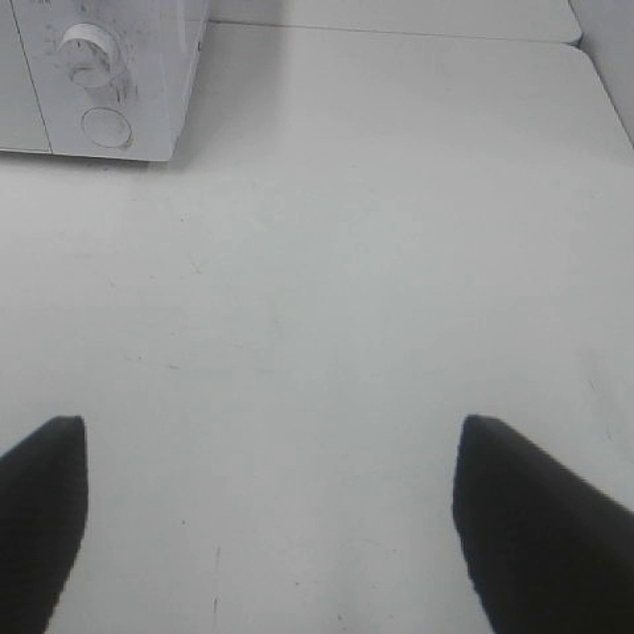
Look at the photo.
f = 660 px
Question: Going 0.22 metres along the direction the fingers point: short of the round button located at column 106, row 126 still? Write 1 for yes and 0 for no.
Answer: 1

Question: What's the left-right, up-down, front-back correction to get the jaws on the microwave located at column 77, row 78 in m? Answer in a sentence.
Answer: Go 0.124 metres to the left, 0.047 metres up and 0.368 metres forward.

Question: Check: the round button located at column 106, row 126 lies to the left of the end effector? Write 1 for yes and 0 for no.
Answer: 1

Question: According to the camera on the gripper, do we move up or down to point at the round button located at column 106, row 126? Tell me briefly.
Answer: Up, in its own frame.

